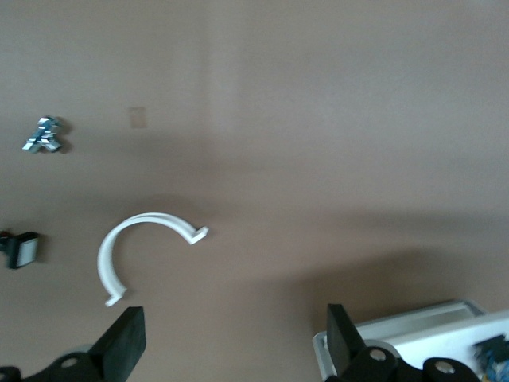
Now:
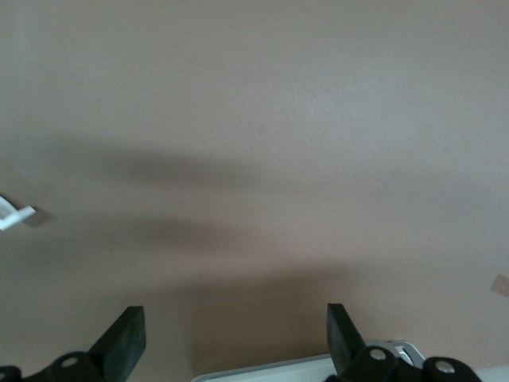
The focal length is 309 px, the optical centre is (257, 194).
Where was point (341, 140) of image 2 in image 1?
[417, 160]
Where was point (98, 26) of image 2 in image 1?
[248, 100]
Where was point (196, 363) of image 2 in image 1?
[317, 325]
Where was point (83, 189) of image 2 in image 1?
[238, 211]
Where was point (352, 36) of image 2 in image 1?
[424, 87]
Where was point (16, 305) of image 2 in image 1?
[194, 293]
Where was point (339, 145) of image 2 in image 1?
[416, 164]
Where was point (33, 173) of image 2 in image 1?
[205, 203]
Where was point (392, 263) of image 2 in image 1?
[455, 244]
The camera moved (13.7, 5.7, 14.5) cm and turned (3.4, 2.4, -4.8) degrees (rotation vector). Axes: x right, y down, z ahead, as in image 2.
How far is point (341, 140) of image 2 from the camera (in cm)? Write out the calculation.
Match in image 1: (417, 160)
Lens distortion: small
Without the rotation = (417, 160) rotated by (-3.4, -2.4, 4.8) degrees = (402, 192)
Shift in x = 402 − 341 = 61 px
Pixels from centre = 402 − 257 = 145 px
Depth = (focal length × move right − pixels from centre × move ahead) / shift = (309 × 13.7 − 145 × 14.5) / 61 = (4233.3 − 2102.5) / 61 = 2130.8 / 61 = 34.9 cm
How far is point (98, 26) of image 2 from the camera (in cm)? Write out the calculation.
Match in image 1: (248, 100)
Lens distortion: small
Without the rotation = (248, 100) rotated by (-3.4, -2.4, 4.8) degrees = (242, 119)
Shift in x = 242 − 98 = 144 px
Pixels from centre = 242 − 257 = -15 px
Depth = (focal length × move right − pixels from centre × move ahead) / shift = (309 × 13.7 − (-15) × 14.5) / 144 = (4233.3 − (-217.5)) / 144 = 4450.8 / 144 = 30.9 cm
